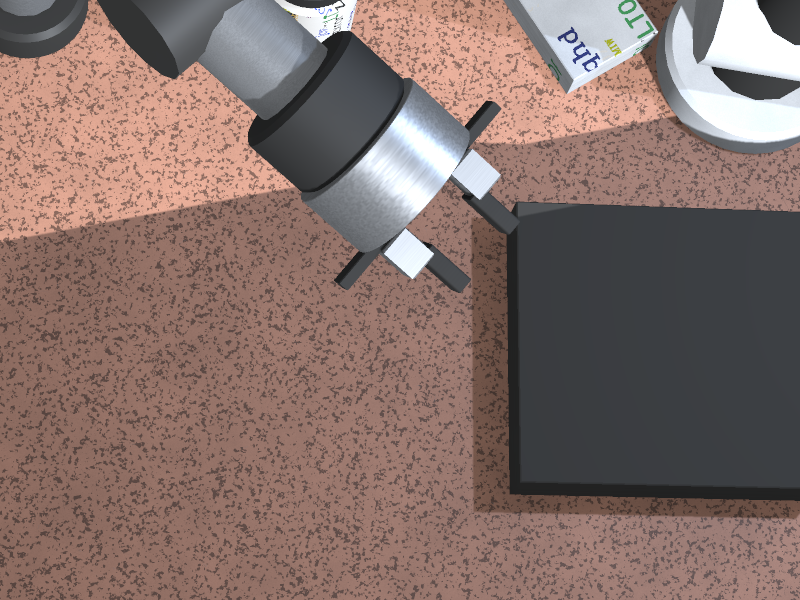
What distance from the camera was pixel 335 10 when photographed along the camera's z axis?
4.393ft

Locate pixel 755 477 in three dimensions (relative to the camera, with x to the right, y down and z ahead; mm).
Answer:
(222, 111, 1360)

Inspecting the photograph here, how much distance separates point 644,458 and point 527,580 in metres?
0.11

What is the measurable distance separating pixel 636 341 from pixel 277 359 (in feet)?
0.75

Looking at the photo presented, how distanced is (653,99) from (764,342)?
19.2 cm

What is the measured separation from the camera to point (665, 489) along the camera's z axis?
136.6 centimetres

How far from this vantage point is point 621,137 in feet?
4.78

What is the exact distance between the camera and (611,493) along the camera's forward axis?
1.38m

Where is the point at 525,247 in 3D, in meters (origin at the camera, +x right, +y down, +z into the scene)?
(0.080, -0.033, 1.384)

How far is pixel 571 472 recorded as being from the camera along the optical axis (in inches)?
53.09

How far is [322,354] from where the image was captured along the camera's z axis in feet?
4.58

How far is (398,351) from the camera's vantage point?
140.2 cm

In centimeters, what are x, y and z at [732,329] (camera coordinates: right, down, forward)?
(21.1, 1.9, 138.5)

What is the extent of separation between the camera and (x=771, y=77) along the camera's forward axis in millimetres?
1399

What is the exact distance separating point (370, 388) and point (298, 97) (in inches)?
15.82

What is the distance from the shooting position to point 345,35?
41.02 inches

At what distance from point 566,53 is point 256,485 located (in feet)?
1.15
